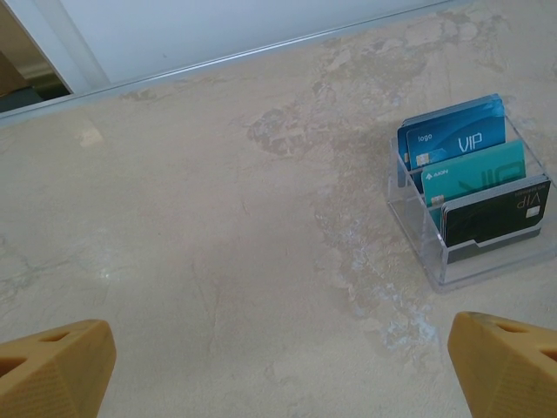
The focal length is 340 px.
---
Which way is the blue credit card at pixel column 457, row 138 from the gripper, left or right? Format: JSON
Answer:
{"result": "right"}
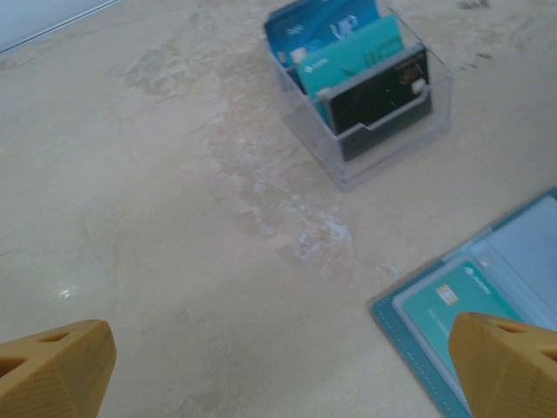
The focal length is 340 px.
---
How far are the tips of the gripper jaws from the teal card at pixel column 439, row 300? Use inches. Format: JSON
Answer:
{"result_in": 6.2}
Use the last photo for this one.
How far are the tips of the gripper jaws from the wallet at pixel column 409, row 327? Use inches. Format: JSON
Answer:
{"result_in": 5.7}
